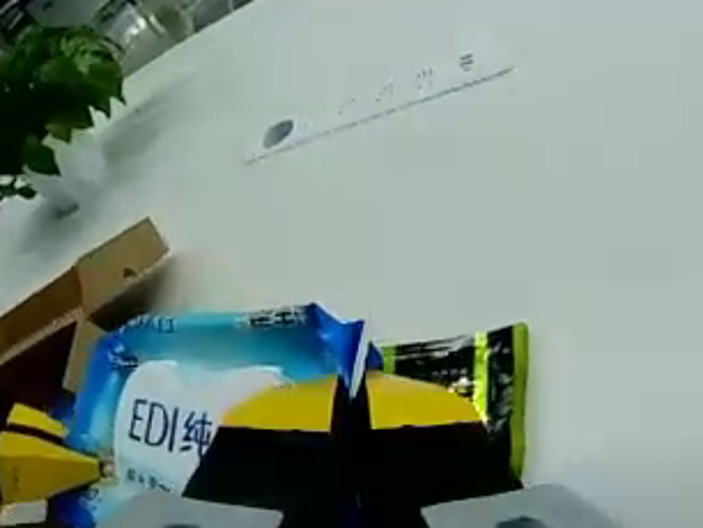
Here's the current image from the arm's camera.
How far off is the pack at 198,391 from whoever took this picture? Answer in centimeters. 16 cm
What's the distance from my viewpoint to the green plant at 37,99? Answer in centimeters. 58 cm
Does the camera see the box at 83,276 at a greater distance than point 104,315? no
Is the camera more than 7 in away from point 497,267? yes
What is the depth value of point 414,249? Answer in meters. 0.32 m
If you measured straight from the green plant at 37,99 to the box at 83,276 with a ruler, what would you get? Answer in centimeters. 46 cm
